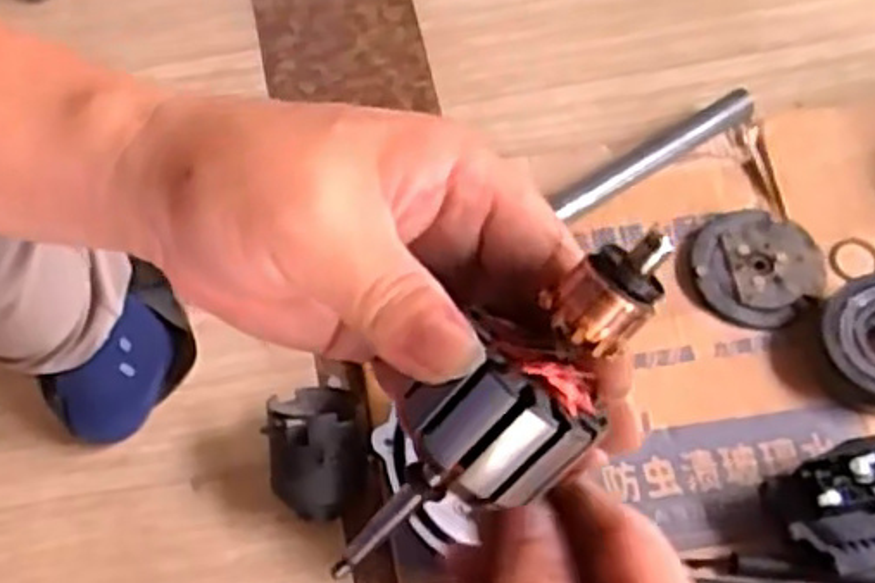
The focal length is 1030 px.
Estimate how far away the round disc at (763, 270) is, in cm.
83.2
